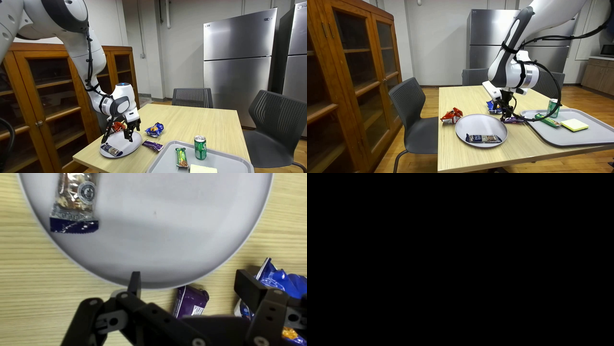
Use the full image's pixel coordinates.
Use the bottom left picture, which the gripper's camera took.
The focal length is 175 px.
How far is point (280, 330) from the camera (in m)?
0.07
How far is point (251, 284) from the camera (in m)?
0.13
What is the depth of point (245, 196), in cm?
21.5
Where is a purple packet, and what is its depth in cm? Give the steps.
Position in the image: (190, 302)
Edges: (175, 300), (205, 305)
Size in the image = sqrt((205 - 175)**2 + (305 - 300)**2) = 30 px
Actual size ~ 3.9 cm
Distance from the camera = focal length * actual size / size in the image = 175 * 3.9 / 30 = 22.8 cm
